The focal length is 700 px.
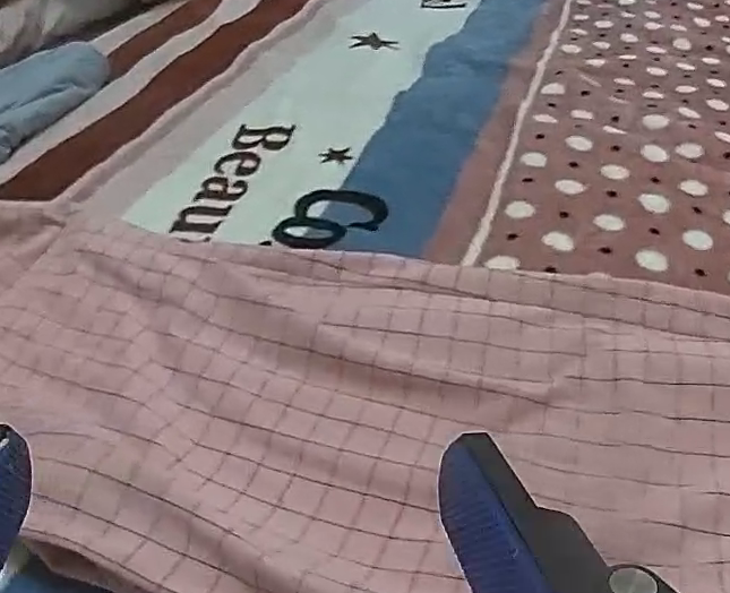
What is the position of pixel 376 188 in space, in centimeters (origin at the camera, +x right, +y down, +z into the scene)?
(0.8, -7.3, 47.5)

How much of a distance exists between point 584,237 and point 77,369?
29.8cm

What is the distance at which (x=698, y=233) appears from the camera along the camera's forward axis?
399 millimetres

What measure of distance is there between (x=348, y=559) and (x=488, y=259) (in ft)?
0.688

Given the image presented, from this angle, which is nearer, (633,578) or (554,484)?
(633,578)

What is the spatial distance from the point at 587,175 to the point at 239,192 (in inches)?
9.65

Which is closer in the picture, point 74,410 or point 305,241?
point 74,410

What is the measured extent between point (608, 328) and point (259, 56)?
0.497m

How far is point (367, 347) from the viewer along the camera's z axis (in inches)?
12.72

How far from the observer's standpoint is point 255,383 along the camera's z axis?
0.317 meters

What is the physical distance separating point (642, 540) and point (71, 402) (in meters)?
0.265

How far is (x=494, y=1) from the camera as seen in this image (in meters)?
0.767

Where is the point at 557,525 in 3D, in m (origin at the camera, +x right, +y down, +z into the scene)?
(0.028, 0.032, 0.092)

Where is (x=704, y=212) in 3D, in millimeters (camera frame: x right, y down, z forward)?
(223, -50, 413)

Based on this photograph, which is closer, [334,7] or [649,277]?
[649,277]

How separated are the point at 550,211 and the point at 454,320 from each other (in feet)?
0.456

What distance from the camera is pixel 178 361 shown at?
0.330 m

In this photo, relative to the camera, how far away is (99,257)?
38.1 centimetres

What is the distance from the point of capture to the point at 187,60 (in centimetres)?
70.4

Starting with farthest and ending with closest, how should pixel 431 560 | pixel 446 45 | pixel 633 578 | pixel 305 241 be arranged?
pixel 446 45, pixel 305 241, pixel 431 560, pixel 633 578

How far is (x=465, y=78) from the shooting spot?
0.595 m

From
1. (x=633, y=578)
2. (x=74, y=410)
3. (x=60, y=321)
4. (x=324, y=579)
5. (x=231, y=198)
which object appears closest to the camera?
(x=633, y=578)

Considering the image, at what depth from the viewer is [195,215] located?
1.533ft
